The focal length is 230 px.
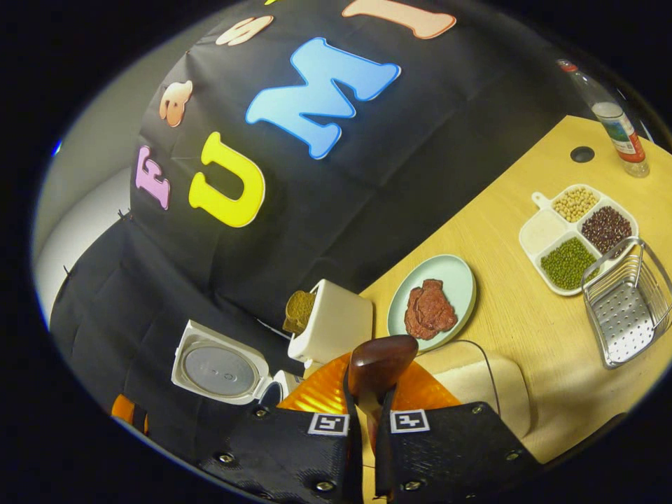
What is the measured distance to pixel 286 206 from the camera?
59.1 centimetres

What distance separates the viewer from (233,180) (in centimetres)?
58.1

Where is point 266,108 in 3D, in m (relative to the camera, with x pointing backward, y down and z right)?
(-0.435, -0.403, -0.190)

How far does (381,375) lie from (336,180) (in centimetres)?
50.3

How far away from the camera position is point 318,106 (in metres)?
0.408

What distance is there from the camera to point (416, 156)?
423 millimetres

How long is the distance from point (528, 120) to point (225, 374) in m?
0.960

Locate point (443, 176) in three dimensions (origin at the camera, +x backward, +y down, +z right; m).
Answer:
(-0.430, -0.194, 0.232)

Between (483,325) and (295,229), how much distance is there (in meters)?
0.528

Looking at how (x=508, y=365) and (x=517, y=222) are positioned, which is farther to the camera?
(x=517, y=222)

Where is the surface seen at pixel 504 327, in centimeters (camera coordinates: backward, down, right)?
(-21.6, 11.3, 21.5)

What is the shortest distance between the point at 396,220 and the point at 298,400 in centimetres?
51.1

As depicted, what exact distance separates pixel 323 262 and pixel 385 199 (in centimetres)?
28.6

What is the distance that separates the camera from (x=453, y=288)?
34.3 centimetres

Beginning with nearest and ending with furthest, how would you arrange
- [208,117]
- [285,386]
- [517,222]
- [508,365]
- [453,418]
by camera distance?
[453,418], [508,365], [517,222], [285,386], [208,117]

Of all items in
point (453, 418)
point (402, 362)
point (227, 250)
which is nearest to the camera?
point (453, 418)

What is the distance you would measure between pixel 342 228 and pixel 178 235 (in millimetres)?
711

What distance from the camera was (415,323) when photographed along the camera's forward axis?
36.3 centimetres

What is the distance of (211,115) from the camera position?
0.468 m

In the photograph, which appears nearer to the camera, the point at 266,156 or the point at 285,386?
the point at 285,386

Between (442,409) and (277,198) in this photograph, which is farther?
(277,198)

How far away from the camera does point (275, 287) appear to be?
0.785 metres

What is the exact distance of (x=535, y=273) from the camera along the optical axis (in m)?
0.212
